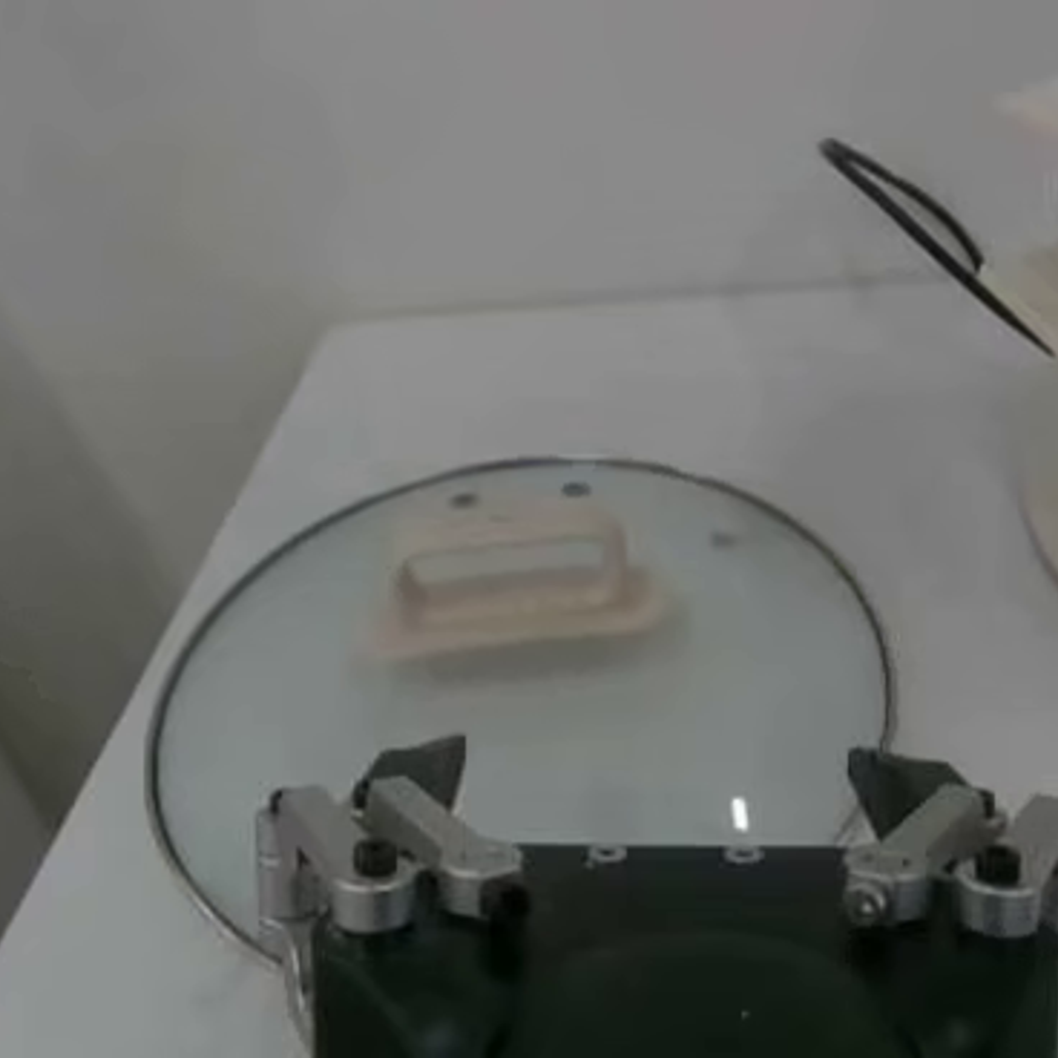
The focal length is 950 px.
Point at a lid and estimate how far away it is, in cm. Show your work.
Location: (582, 610)
Edge pixels: (150, 741), (876, 615)
Apparent size = √((876 − 150)² + (741 − 615)²) = 737 px
Real size ≈ 28.7 cm
Depth = focal length × real size / apparent size = 950 × 28.7 / 737 = 37.0 cm
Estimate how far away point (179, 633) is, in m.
0.403
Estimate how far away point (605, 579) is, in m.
0.354
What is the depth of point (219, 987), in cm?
28.3
